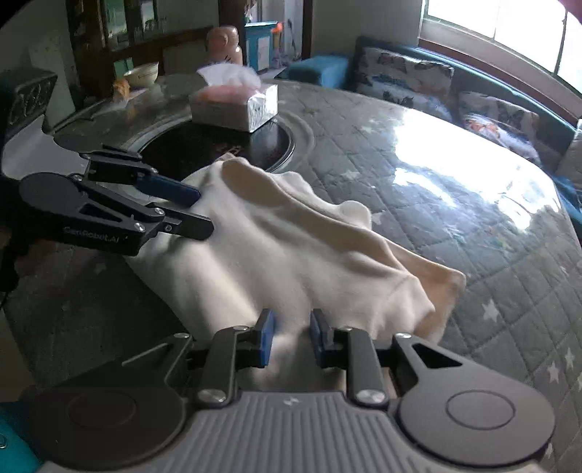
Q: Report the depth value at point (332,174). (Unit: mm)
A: around 297 millimeters
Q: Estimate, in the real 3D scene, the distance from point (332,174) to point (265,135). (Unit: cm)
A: around 14 centimeters
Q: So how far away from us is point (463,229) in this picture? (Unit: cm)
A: around 25 centimeters
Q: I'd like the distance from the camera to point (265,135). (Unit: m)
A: around 0.37 meters
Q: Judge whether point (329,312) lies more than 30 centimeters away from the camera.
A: no
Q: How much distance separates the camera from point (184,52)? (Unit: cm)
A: around 185 centimeters
